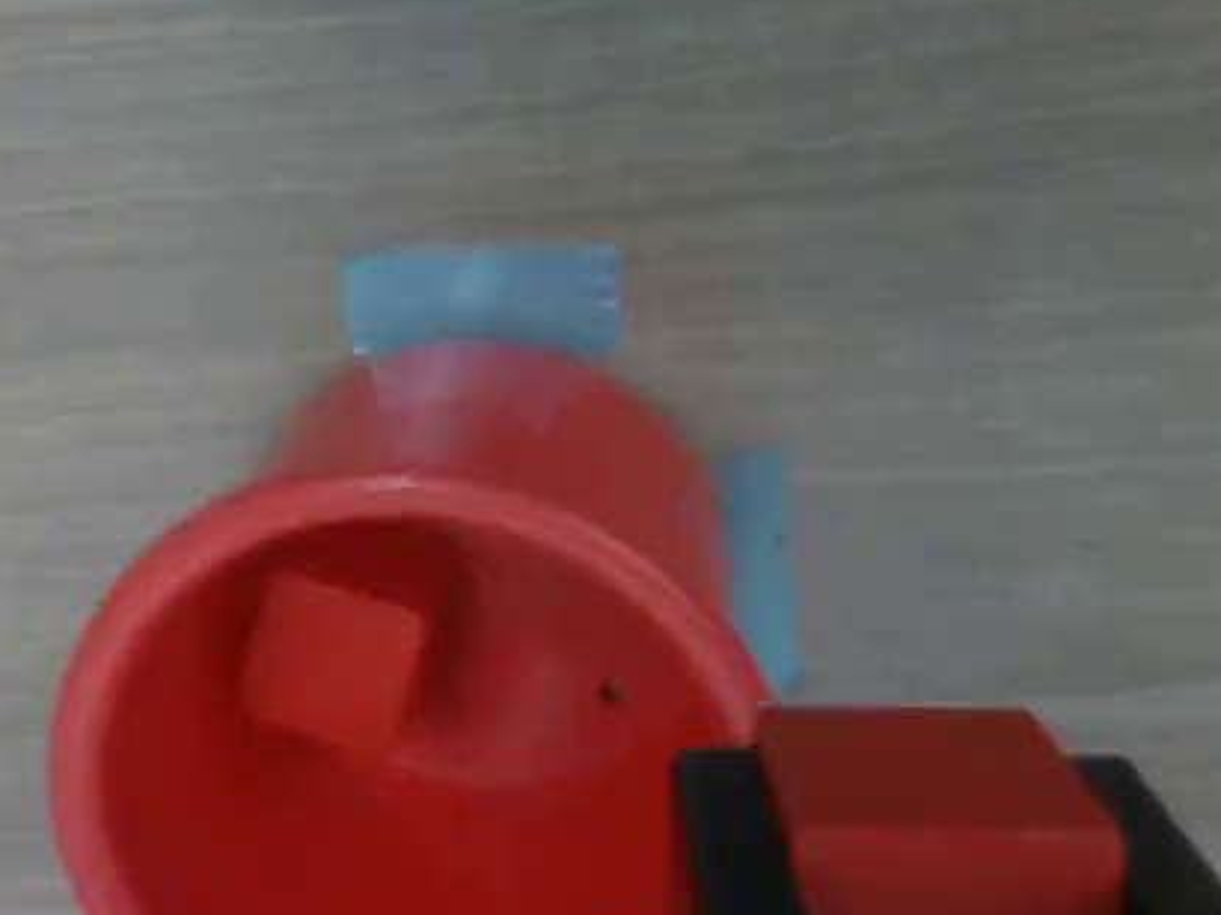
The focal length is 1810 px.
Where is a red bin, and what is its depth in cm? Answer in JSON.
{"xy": [396, 693], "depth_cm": 27.3}
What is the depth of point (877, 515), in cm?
29.3
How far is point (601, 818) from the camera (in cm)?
28.9
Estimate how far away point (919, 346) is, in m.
0.284
